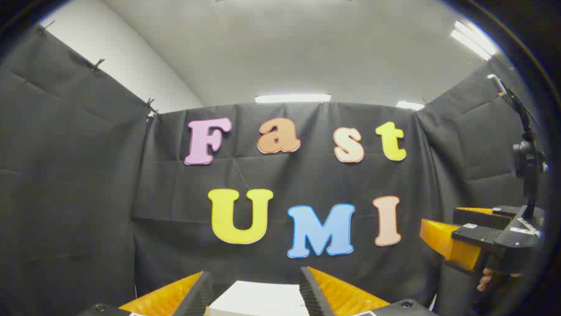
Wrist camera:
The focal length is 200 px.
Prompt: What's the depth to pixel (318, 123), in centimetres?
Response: ~123.2 cm

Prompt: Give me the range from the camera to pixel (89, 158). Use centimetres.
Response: ~65.5 cm

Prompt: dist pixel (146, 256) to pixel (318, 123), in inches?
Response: ~55.3 in

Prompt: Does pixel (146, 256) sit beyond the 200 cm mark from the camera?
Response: no

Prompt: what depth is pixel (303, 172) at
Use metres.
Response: ~1.091 m

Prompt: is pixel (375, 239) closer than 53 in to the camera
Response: yes

